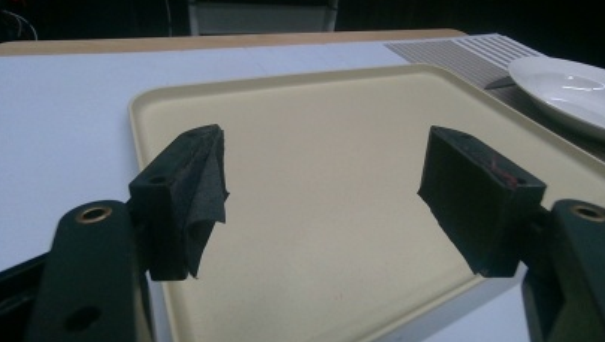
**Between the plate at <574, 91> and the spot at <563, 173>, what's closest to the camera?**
spot at <563, 173>

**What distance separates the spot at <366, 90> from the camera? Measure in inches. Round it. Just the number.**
15

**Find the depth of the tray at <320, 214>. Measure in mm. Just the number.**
223

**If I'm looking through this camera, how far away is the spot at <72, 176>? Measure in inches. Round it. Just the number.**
9

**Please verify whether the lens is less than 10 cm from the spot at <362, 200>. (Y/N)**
N

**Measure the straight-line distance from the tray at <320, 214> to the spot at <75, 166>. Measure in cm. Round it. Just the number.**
18

